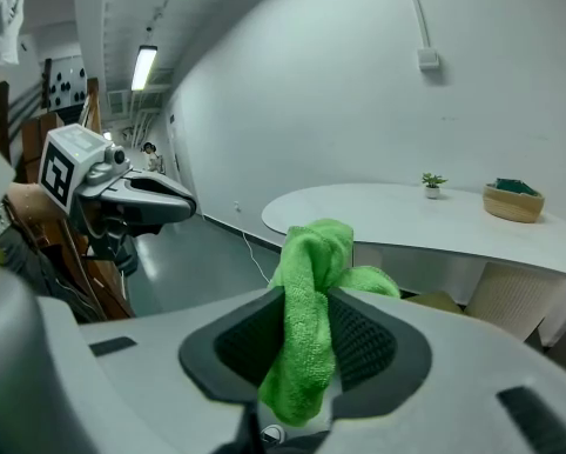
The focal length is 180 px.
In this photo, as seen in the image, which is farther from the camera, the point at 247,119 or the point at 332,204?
the point at 247,119

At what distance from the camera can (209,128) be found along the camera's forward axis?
1.855 metres

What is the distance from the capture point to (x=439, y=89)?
17.19 inches

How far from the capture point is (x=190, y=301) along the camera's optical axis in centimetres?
134.3

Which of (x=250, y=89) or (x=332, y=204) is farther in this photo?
(x=250, y=89)

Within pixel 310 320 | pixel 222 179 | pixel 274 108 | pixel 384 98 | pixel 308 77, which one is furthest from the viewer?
pixel 222 179

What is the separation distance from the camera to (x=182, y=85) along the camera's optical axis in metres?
2.063

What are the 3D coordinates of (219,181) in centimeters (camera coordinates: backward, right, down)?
(-212.4, -80.7, -54.5)

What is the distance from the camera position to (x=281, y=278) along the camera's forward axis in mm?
114

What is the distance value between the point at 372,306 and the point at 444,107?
0.916m

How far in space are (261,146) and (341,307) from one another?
1.460 meters

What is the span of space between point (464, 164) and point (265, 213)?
2.927 ft

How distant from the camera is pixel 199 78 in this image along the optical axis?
1679 mm

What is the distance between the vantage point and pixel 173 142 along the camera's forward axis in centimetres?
304.6

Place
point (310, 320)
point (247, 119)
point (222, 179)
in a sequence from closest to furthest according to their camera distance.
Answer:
point (310, 320) → point (247, 119) → point (222, 179)

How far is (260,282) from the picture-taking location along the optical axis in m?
1.456

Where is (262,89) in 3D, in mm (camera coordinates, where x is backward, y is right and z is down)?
(-1107, -185, -1023)

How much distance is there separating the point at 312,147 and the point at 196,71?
2.076 meters

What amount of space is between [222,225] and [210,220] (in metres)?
0.403

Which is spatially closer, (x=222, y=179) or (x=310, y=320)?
(x=310, y=320)

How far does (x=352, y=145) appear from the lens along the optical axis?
846 mm

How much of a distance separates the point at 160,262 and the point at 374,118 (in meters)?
2.437

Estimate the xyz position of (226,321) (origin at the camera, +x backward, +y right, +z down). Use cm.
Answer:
(-6.9, -2.4, 3.9)
